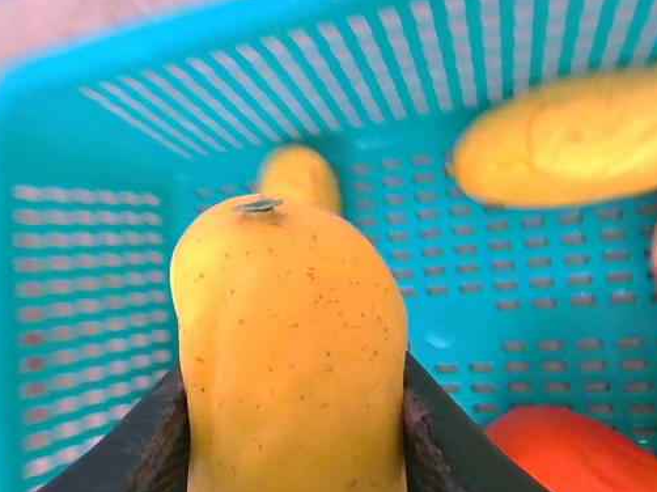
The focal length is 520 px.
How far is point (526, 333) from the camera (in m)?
0.230
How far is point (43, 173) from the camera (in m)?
0.234
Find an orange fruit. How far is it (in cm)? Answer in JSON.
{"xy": [588, 465], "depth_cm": 16.9}
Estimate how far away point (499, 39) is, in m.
0.186
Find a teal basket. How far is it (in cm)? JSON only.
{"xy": [113, 135], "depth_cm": 24.6}
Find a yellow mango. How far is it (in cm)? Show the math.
Location: (291, 308)
Endpoints: (179, 356), (405, 356)
Span in the image = 405 - 179 = 226 px
Actual span: about 3.6 cm
Distance from the camera = focal length * actual span / span in the image = 520 * 3.6 / 226 = 8.3 cm
